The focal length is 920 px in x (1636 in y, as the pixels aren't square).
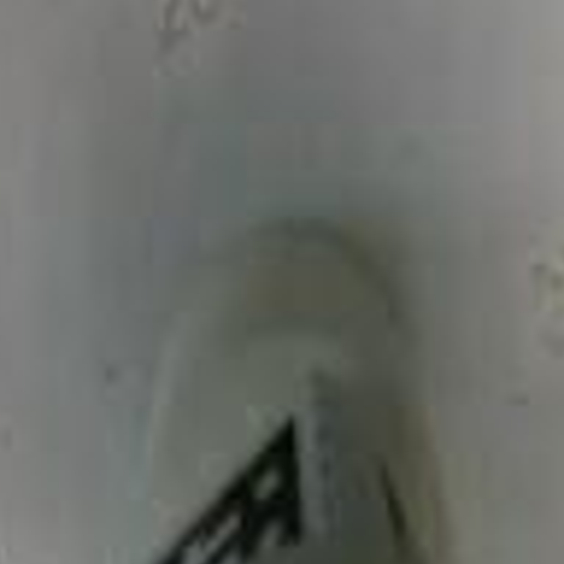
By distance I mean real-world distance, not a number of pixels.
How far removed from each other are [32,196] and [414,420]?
0.058 m

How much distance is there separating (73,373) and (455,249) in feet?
0.188

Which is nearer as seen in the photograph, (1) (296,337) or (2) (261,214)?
(1) (296,337)

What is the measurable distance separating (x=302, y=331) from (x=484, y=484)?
41 mm

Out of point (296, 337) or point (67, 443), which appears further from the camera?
point (67, 443)

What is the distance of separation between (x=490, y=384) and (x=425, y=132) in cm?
2.4

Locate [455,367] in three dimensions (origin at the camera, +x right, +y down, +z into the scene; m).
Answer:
(0.026, 0.007, 0.138)

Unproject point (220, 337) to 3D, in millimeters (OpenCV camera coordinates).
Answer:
(-9, 4, 129)

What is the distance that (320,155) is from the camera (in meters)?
0.133

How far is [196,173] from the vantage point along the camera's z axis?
13.3cm

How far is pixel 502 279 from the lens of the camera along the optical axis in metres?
0.136

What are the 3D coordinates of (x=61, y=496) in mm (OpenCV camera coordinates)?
(-34, 19, 142)

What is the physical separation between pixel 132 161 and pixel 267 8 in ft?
0.075

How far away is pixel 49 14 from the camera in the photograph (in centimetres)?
12.9

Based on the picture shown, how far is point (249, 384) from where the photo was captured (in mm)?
103

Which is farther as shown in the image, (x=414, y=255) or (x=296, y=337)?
(x=414, y=255)

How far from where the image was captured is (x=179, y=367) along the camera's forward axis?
13.3 cm

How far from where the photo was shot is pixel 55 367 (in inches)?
5.43

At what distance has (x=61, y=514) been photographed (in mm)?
142

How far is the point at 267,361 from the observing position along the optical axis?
0.346 feet
